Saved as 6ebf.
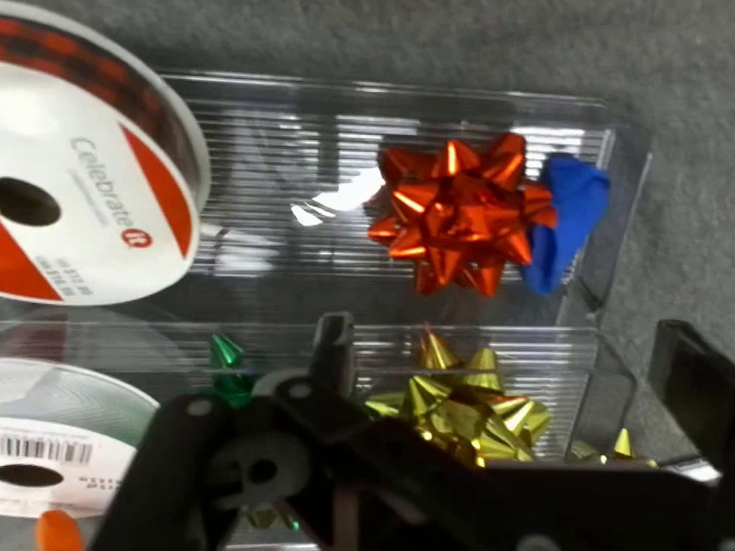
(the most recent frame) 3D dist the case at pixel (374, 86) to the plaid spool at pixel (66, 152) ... 4.0 in
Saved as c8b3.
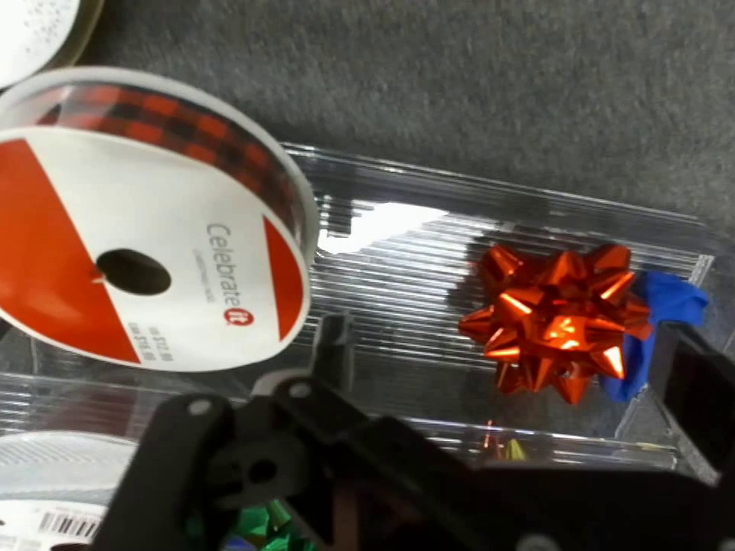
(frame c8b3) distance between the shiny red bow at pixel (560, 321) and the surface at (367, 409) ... 3.7 in
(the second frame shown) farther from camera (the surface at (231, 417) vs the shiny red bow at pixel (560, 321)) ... the shiny red bow at pixel (560, 321)
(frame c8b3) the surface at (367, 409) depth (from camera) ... 9.4 in
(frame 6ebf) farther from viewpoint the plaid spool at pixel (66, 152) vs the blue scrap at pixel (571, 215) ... the blue scrap
